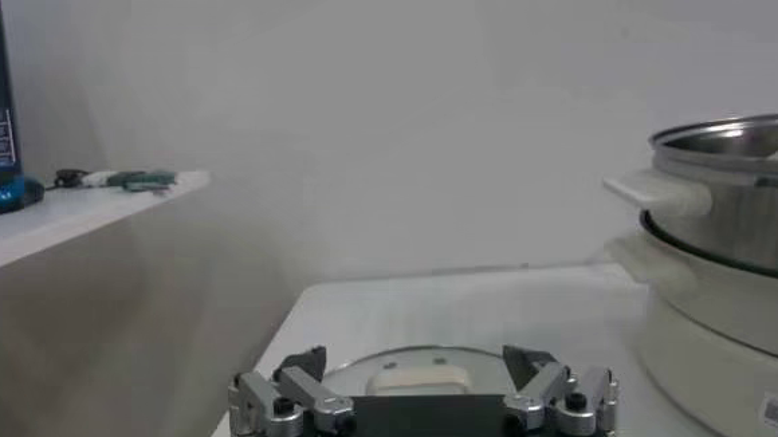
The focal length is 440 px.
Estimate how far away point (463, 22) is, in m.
0.596
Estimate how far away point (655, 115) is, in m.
0.610
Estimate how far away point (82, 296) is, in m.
0.794
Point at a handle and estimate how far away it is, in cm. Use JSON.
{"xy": [664, 195], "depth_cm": 31.1}
